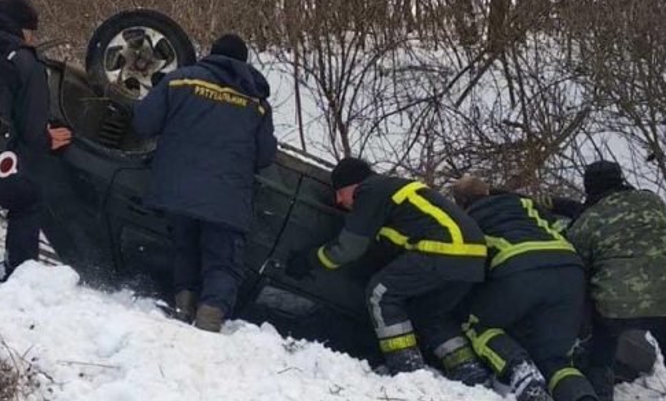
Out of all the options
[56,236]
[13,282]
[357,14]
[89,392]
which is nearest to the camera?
[89,392]

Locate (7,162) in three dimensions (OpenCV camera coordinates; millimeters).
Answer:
(-1610, -186, 4487)

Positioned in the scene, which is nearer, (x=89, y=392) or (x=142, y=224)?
(x=89, y=392)

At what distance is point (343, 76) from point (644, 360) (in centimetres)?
415

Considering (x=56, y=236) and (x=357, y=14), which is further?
(x=357, y=14)

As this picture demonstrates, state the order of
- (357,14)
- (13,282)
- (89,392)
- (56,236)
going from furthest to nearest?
(357,14) > (56,236) > (13,282) > (89,392)

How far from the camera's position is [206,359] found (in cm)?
387

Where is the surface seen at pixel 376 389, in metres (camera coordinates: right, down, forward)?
(0.20, 0.88, 4.17)

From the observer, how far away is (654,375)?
5.33 m

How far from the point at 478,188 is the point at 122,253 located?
2.04m

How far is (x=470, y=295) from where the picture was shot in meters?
4.86

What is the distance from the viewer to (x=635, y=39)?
636 cm

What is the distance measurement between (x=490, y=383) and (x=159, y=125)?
2.21 m

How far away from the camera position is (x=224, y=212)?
456cm

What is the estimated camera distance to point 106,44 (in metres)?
5.03

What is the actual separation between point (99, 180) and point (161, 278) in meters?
0.64

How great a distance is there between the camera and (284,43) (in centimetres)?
862

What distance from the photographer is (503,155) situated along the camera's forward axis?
7845 mm

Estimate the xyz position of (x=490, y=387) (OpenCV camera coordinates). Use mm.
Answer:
(828, 983, 4685)

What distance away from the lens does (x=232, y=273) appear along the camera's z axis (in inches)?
181

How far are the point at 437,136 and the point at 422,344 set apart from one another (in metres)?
3.70

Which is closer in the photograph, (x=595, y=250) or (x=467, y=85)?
(x=595, y=250)

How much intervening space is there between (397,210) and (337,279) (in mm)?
504
